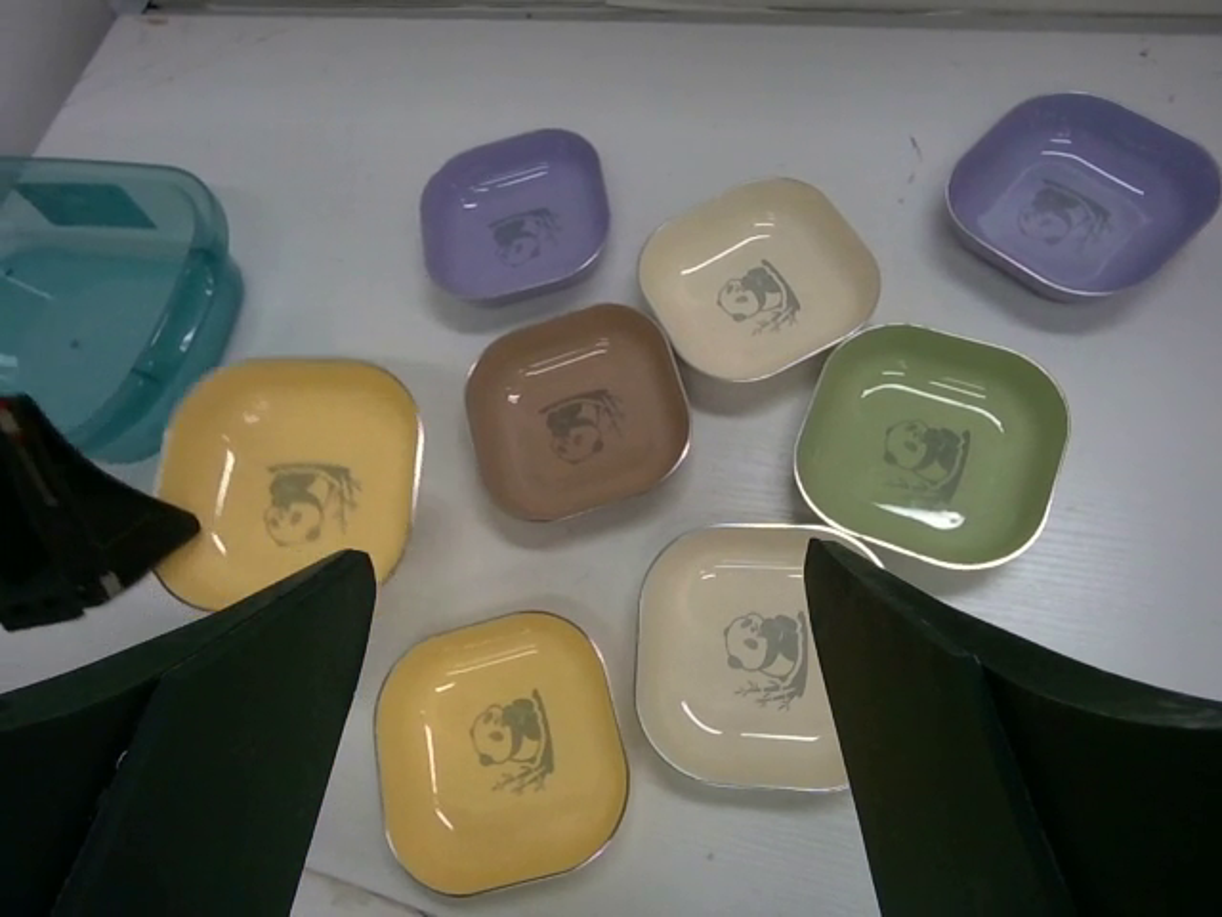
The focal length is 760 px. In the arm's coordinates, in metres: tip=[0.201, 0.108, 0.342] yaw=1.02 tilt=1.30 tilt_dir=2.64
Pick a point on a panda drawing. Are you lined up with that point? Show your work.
Panda drawing: at (766, 648)
Where the gripper would land, going straight down: (712, 717)
Error right in the picture: about 0.033 m
Error up in the picture: about 0.038 m
Picture right, in the arm's axes = (cos(yaw), sin(yaw)) = (cos(1.02), sin(1.02)) = (0.523, 0.852)
Picture up, in the arm's axes = (-sin(yaw), cos(yaw)) = (-0.852, 0.523)
Move = error right * picture right + error up * picture up = 0.033 * (0.523, 0.852) + 0.038 * (-0.852, 0.523) = (-0.015, 0.048) m
Goal = tip + move = (0.201, 0.108) + (-0.015, 0.048) = (0.186, 0.156) m
Distance to move = sqrt((-0.015)^2 + 0.048^2) = 0.050 m
Lined up (within 0.02 m)? 0.050 >= 0.02, so no
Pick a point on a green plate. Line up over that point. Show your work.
Green plate: at (936, 434)
Where the gripper would land, going straight down: (712, 717)
Error right in the picture: about 0.150 m
Error up in the picture: about 0.163 m
Picture right, in the arm's axes = (cos(yaw), sin(yaw)) = (cos(1.02), sin(1.02)) = (0.523, 0.852)
Picture up, in the arm's axes = (-sin(yaw), cos(yaw)) = (-0.852, 0.523)
Move = error right * picture right + error up * picture up = 0.150 * (0.523, 0.852) + 0.163 * (-0.852, 0.523) = (-0.060, 0.213) m
Goal = tip + move = (0.201, 0.108) + (-0.060, 0.213) = (0.141, 0.321) m
Distance to move = sqrt((-0.060)^2 + 0.213^2) = 0.221 m
Already lined up (within 0.02 m)? 0.221 >= 0.02, so no
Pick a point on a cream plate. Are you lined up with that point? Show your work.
Cream plate: at (732, 696)
Where the gripper would land, going straight down: (712, 717)
Error right in the picture: about 0.012 m
Error up in the picture: about 0.012 m
Picture right, in the arm's axes = (cos(yaw), sin(yaw)) = (cos(1.02), sin(1.02)) = (0.523, 0.852)
Picture up, in the arm's axes = (-sin(yaw), cos(yaw)) = (-0.852, 0.523)
Move = error right * picture right + error up * picture up = 0.012 * (0.523, 0.852) + 0.012 * (-0.852, 0.523) = (-0.004, 0.017) m
Goal = tip + move = (0.201, 0.108) + (-0.004, 0.017) = (0.197, 0.125) m
Distance to move = sqrt((-0.004)^2 + 0.017^2) = 0.017 m
Lined up (within 0.02 m)? 0.017 < 0.02, so yes
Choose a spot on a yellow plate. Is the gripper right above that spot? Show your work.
Yellow plate: at (503, 765)
Where the gripper would land, going straight down: (712, 717)
Error right in the picture: about -0.125 m
Error up in the picture: about -0.024 m
Picture right, in the arm's axes = (cos(yaw), sin(yaw)) = (cos(1.02), sin(1.02)) = (0.523, 0.852)
Picture up, in the arm's axes = (-sin(yaw), cos(yaw)) = (-0.852, 0.523)
Move = error right * picture right + error up * picture up = -0.125 * (0.523, 0.852) + (-0.024) * (-0.852, 0.523) = (-0.045, -0.119) m
Goal = tip + move = (0.201, 0.108) + (-0.045, -0.119) = (0.156, -0.011) m
Distance to move = sqrt((-0.045)^2 + (-0.119)^2) = 0.127 m
Lined up (within 0.02 m)? 0.127 >= 0.02, so no
